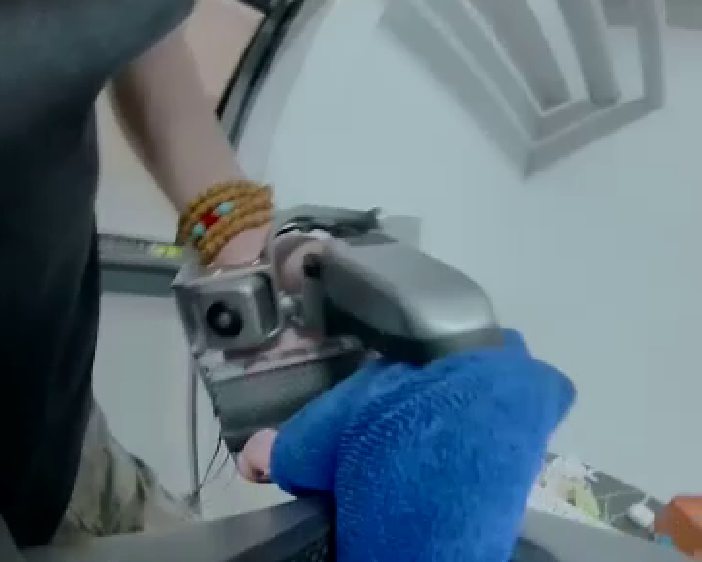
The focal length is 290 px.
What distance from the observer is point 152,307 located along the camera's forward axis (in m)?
0.711

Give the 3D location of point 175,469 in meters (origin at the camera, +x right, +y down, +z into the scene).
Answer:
(-0.582, 0.560, 0.753)

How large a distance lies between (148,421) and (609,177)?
175.1 cm

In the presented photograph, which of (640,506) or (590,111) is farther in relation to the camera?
(590,111)

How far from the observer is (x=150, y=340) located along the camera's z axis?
714 mm

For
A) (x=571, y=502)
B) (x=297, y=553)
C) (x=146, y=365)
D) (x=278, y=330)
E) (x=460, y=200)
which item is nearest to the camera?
(x=297, y=553)

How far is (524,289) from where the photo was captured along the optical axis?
3.365 feet

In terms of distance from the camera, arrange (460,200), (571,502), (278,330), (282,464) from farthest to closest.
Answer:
(460,200) → (571,502) → (278,330) → (282,464)

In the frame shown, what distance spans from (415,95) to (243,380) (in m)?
0.906

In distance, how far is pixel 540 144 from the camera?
3.740 ft

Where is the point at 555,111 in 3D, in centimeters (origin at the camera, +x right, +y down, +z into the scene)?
(89.5, -84.0, 111.4)

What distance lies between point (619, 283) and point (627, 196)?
0.338m

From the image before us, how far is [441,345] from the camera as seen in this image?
0.058 meters

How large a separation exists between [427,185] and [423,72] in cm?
33.8

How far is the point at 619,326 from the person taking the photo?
70.5cm

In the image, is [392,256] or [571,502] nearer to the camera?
[392,256]

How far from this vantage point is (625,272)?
73.6 centimetres

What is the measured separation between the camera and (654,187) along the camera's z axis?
0.709m

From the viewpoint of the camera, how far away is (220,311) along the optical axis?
0.130 m

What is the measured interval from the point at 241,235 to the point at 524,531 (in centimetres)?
20.5

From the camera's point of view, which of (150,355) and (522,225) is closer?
(150,355)

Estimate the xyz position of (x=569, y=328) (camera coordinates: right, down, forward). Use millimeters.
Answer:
(757, 139, 842)

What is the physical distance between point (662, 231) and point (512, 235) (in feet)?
1.892
